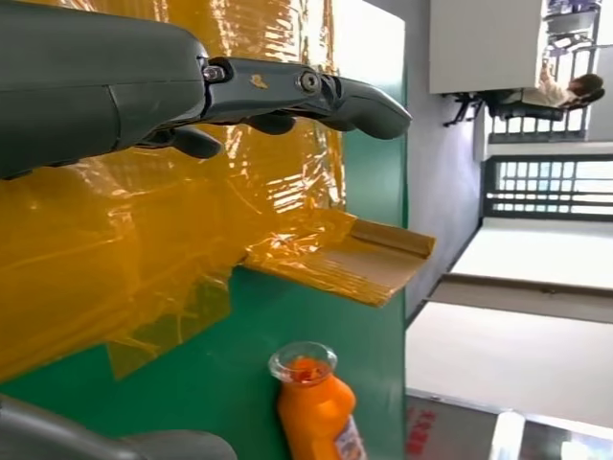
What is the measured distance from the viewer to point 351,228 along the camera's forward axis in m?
0.531

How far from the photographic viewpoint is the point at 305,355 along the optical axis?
1.739 feet

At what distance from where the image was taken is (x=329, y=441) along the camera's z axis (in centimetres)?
53.3

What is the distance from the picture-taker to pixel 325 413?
51.8 cm
